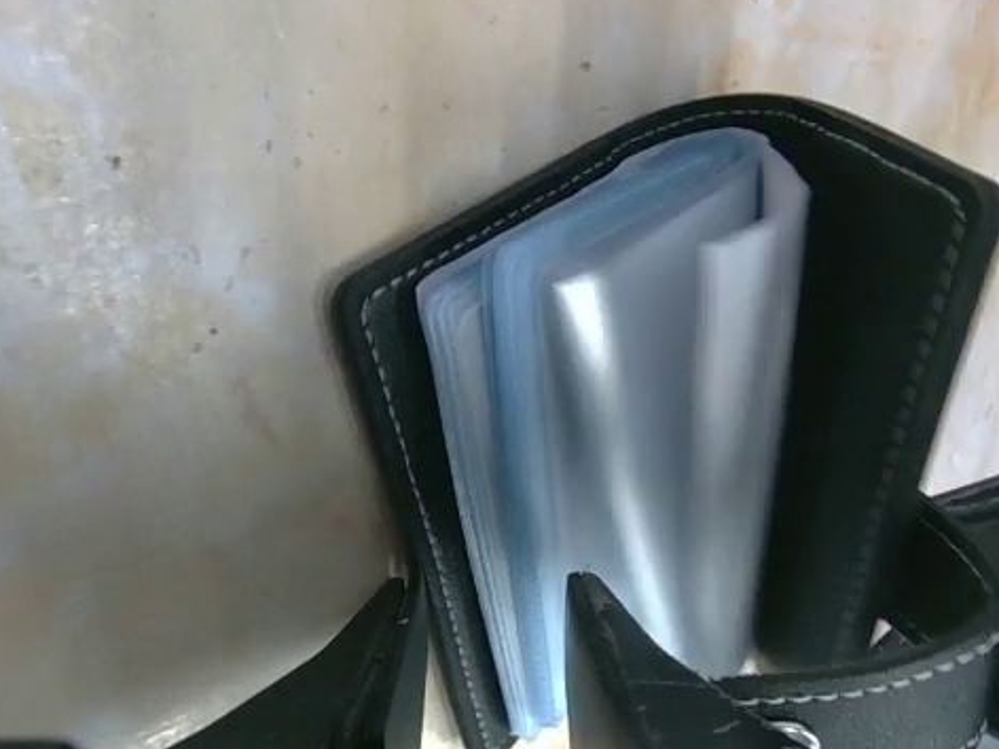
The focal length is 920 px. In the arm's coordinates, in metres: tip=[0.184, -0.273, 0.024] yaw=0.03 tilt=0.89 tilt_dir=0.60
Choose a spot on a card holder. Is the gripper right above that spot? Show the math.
Card holder: pixel (902, 218)
Where the gripper would land: (487, 595)
Offset right in the image ~ 0.053 m
Offset up in the image ~ 0.058 m
Image right, in the arm's axes = (cos(yaw), sin(yaw)) = (cos(0.03), sin(0.03)) = (1.000, 0.030)
Image up, in the arm's axes = (-sin(yaw), cos(yaw)) = (-0.030, 1.000)
Move = offset right * image right + offset up * image up = 0.053 * (1.000, 0.030) + 0.058 * (-0.030, 1.000) = (0.051, 0.060) m
Target = tip + move = (0.184, -0.273) + (0.051, 0.060) = (0.235, -0.213) m
Length of the move = sqrt(0.051**2 + 0.060**2) = 0.079 m
Lined up (within 0.02 m)? 0.079 >= 0.02, so no
